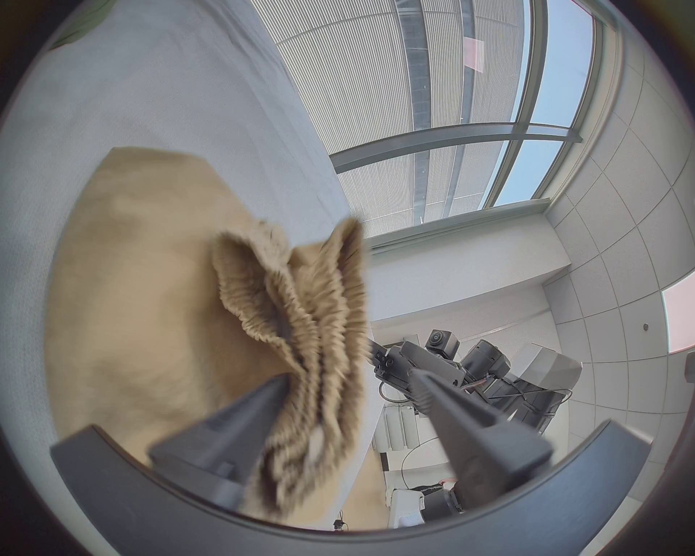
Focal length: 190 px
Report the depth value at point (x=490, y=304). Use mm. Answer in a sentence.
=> The estimated depth of point (x=490, y=304) from the camera is 2192 mm.
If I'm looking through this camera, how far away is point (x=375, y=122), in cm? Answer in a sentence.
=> The camera sees point (x=375, y=122) at a depth of 102.1 cm.
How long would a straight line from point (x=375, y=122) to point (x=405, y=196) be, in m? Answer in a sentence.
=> The distance of point (x=375, y=122) from point (x=405, y=196) is about 0.731 m.
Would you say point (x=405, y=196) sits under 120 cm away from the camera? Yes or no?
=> No.
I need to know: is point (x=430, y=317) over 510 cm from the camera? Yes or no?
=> No.
